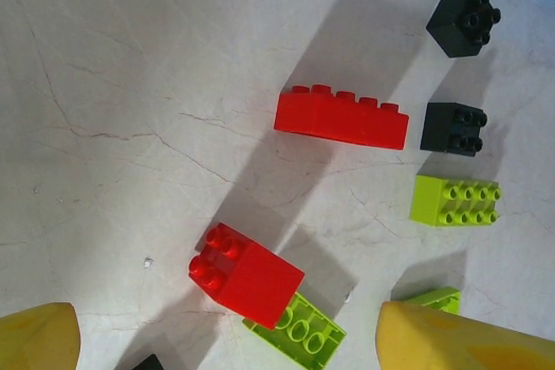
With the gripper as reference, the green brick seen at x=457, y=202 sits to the right.
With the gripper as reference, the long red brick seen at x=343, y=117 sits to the right.
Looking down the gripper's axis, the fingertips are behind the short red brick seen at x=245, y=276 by 3.1 in.
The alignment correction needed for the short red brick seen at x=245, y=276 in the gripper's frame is 0.4 in right and 2.1 in down.
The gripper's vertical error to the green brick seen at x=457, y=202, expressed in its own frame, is 2.6 in down.
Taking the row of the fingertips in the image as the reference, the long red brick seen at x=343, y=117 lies above it.
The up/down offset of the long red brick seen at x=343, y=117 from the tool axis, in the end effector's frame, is 0.3 in up.
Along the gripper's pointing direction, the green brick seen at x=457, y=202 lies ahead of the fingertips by 6.4 in.
